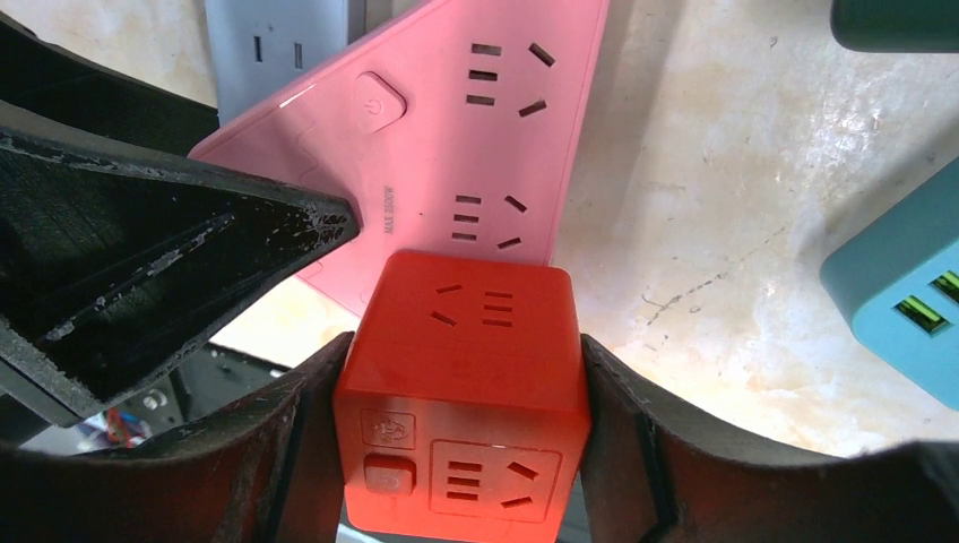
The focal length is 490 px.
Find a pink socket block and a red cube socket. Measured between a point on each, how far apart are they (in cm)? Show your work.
Pink socket block: pixel (424, 129), depth ≈ 13.4 cm
Red cube socket: pixel (460, 402), depth ≈ 10.6 cm
Gap in the image plane ≈ 6.8 cm
Depth gap = 13.4 - 10.6 = 2.8 cm
Straight-line distance = √(gap in the image plane² + depth gap²) = √(6.8² + 2.8²) = 7.4 cm
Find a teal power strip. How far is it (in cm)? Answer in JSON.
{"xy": [890, 272], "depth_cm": 12.8}
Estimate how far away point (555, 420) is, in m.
0.107
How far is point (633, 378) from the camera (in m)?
0.106
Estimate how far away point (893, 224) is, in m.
0.138
